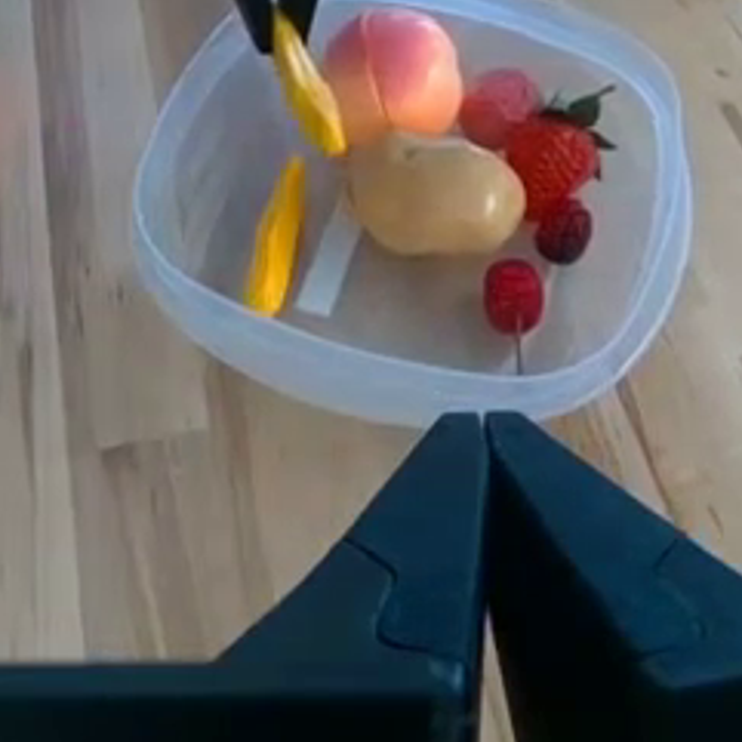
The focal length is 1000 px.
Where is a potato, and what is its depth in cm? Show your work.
Pixel: (435, 192)
Edges: (349, 193), (524, 193)
Size in pixels = 524 - 349 = 175 px
Physical size ≈ 6.1 cm
Distance from the camera = focal length · physical size / size in pixels = 1000 · 6.1 / 175 = 34.9 cm
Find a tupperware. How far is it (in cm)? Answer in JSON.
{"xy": [395, 371], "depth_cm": 30.7}
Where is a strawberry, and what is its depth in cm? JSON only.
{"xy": [506, 100], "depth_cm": 37.6}
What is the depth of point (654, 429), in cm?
33.4
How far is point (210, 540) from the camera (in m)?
0.299
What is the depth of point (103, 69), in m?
0.407
